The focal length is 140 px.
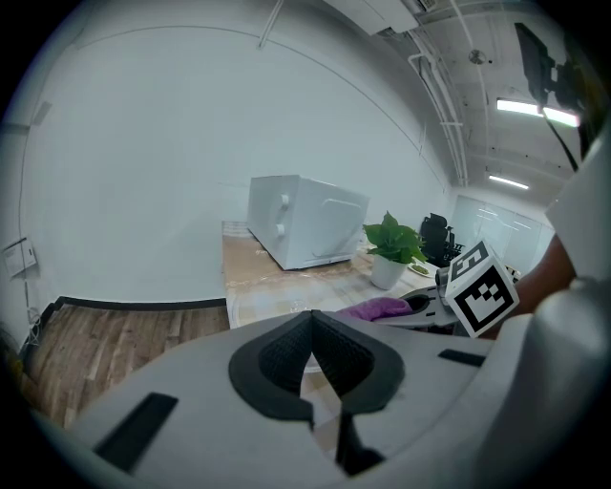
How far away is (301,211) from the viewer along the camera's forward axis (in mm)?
337

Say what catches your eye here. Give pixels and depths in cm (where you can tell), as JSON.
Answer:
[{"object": "white pot", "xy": [387, 275], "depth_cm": 37.9}, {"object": "crumpled purple cloth", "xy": [369, 308], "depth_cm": 20.7}, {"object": "boxy white microwave", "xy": [305, 233], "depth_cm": 36.9}, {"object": "clear round glass turntable plate", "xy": [279, 307]}]

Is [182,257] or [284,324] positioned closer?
[284,324]

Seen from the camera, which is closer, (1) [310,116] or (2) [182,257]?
(2) [182,257]

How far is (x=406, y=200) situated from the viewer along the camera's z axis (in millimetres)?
2035

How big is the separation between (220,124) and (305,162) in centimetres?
64.3

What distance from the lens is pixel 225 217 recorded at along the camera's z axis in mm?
882

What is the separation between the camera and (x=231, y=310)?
0.756 ft

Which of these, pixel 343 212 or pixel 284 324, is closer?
pixel 284 324

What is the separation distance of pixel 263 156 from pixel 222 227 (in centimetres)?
55.3

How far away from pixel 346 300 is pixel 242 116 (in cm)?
112.1

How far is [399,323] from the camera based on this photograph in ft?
0.52

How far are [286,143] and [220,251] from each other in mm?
905

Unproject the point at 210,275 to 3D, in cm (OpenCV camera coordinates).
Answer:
(-72.6, 25.6, 95.3)

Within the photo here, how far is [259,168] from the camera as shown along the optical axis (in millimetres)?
883

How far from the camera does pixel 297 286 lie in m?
0.34

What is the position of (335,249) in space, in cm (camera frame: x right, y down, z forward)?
(9.2, 2.6, 46.1)

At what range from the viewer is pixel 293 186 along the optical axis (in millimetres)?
324
